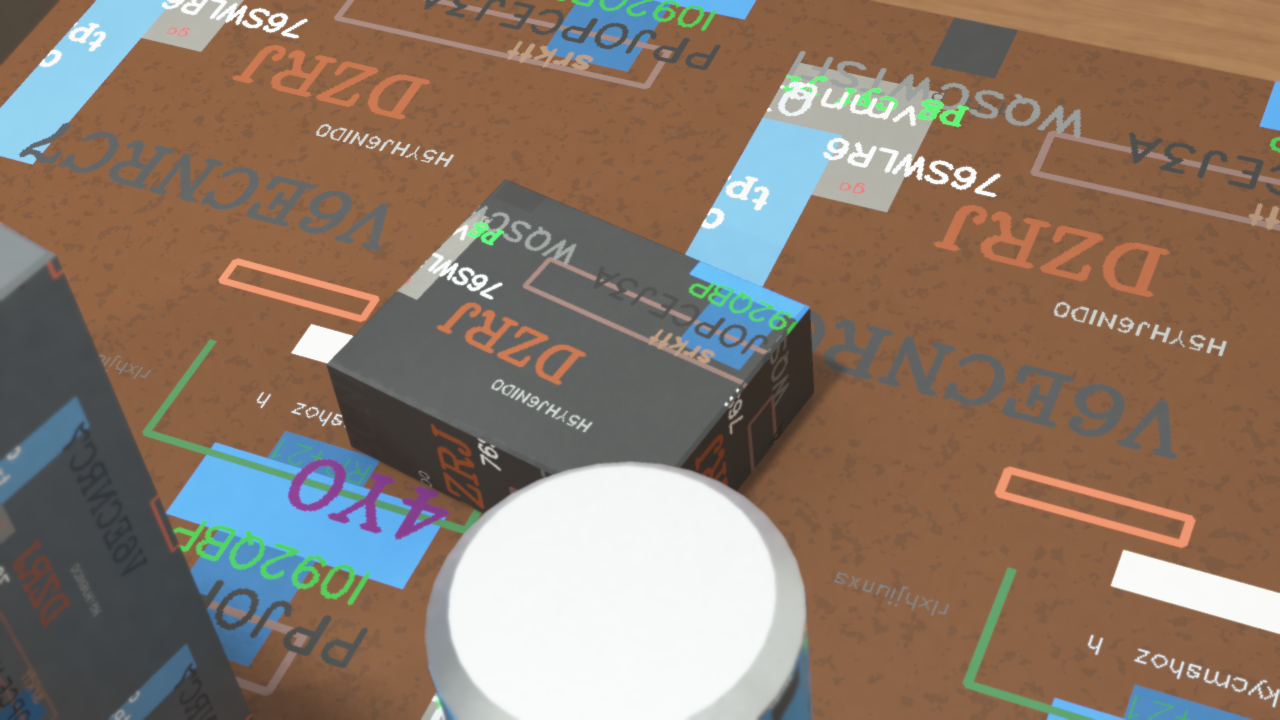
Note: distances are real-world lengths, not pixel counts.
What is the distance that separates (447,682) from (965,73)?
1.025 feet

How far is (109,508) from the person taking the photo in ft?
1.055

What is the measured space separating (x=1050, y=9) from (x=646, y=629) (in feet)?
5.504

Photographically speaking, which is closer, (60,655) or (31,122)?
(60,655)

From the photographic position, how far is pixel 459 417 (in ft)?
1.492

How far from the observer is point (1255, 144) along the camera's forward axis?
0.530 metres

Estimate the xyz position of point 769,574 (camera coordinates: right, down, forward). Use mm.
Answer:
(18, 29, 294)

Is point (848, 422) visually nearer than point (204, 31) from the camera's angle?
Yes

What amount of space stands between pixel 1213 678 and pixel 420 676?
0.533 ft

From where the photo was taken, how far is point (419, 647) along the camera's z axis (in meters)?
0.453

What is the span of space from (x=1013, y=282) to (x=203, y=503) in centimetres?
19.5

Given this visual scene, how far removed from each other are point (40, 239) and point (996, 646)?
267 millimetres

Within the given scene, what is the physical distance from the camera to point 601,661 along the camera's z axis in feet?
0.941

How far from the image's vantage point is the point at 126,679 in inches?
13.51

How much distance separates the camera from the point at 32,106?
58.3cm

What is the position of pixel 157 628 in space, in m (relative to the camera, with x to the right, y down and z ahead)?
(-0.078, 0.043, 0.344)

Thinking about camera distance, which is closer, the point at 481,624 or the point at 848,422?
the point at 481,624

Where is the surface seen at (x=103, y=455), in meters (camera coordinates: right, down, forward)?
(-0.079, 0.014, 0.315)

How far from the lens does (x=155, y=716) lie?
0.354 metres

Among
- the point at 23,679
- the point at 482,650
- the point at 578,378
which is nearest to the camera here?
the point at 482,650

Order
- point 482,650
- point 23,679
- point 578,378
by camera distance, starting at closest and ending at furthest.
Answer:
1. point 482,650
2. point 23,679
3. point 578,378

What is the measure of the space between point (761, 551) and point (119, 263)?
11.37 inches

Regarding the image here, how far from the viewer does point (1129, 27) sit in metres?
1.865
